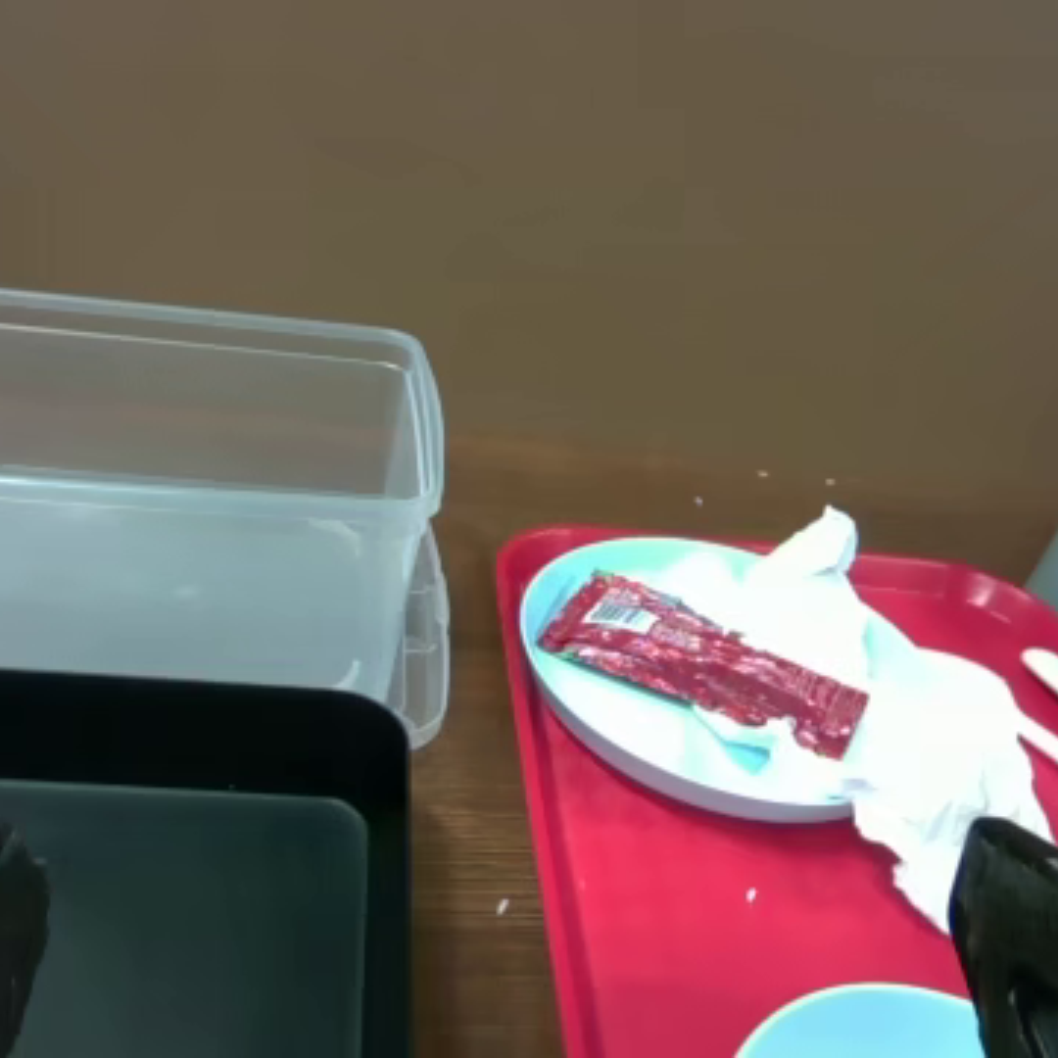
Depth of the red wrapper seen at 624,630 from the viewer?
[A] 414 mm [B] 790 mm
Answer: [A]
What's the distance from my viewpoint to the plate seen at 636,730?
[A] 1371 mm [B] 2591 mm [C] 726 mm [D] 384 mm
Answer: [D]
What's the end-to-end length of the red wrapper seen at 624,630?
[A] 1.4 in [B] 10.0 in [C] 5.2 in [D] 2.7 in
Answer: [C]
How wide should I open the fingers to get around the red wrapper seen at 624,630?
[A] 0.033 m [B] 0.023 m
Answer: [A]
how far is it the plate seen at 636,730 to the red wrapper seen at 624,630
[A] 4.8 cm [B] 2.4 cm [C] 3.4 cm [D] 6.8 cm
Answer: [A]
